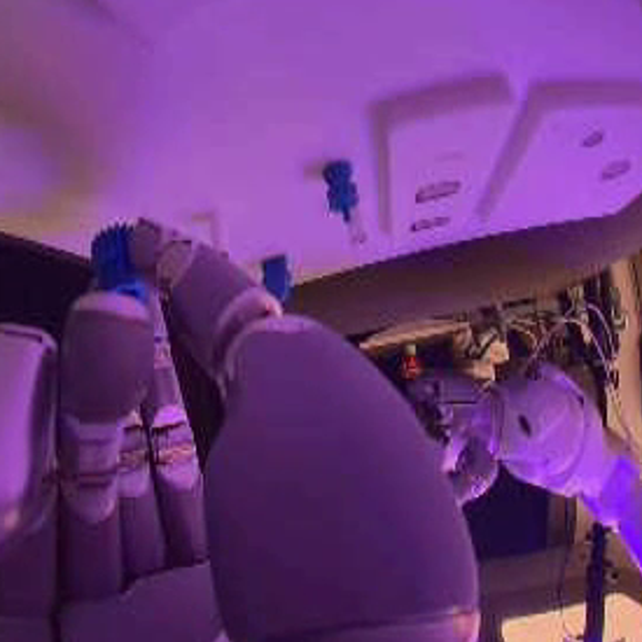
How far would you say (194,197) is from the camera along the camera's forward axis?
137 millimetres

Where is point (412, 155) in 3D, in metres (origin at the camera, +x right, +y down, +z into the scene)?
(0.041, -0.056, 0.131)

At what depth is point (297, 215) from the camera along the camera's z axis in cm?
18.0

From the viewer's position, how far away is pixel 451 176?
5.96 inches

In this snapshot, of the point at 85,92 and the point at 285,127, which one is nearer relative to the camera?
the point at 85,92

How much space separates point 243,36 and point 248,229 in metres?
0.113

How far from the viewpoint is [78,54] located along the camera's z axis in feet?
0.186

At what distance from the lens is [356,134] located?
0.126 metres

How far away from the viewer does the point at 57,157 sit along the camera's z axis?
81 millimetres

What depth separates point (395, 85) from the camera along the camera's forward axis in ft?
0.340

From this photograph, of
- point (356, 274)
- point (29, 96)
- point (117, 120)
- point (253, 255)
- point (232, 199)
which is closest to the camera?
point (29, 96)

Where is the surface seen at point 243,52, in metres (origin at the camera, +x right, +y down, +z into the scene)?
(-0.017, -0.062, 0.079)

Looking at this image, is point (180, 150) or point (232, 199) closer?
point (180, 150)

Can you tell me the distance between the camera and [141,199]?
0.406 feet

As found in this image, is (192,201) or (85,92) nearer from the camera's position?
(85,92)

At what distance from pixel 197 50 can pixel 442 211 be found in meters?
0.156

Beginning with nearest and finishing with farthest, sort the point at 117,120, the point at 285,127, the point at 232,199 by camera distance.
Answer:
the point at 117,120 < the point at 285,127 < the point at 232,199

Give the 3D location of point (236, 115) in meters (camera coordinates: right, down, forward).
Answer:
(-0.026, -0.058, 0.101)

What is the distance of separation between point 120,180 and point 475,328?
63.23 inches

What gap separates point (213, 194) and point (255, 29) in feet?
0.254

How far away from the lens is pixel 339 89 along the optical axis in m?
0.102

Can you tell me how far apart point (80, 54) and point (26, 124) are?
30 mm
